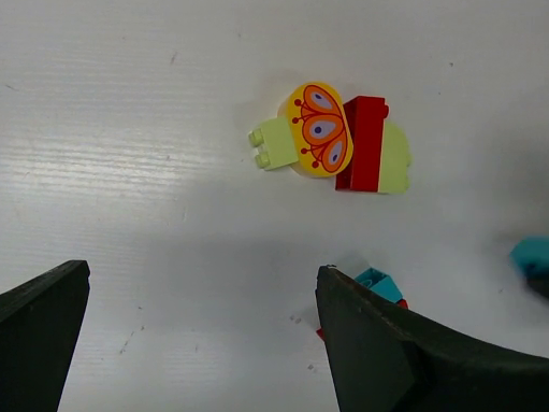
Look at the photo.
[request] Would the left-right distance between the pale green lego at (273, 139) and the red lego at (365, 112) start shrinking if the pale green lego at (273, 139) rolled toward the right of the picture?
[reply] Yes
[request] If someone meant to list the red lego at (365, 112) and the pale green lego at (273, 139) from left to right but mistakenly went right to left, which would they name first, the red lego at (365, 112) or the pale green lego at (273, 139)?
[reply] The red lego
